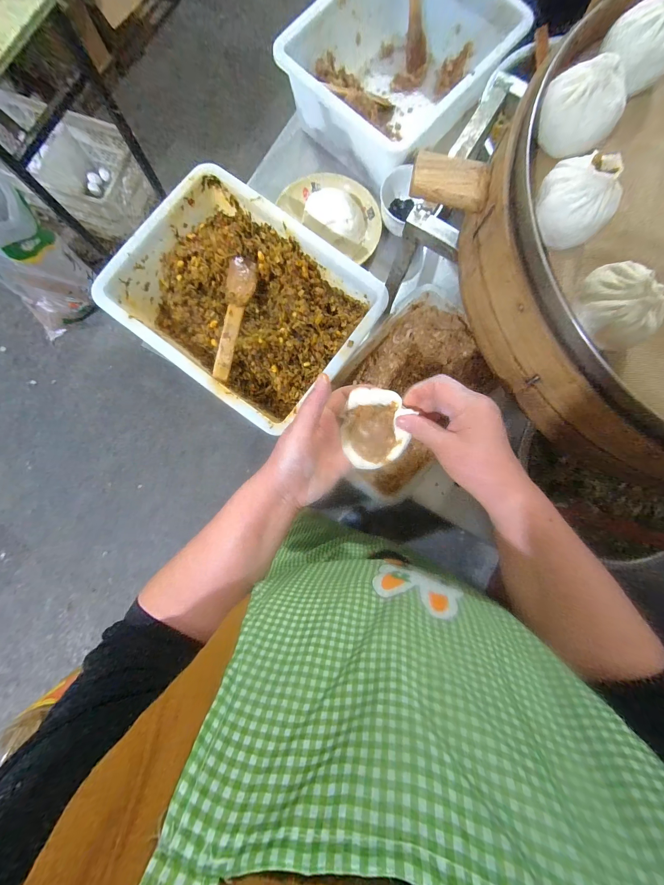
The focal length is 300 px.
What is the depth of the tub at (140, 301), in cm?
48.3
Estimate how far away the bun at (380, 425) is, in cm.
34.7
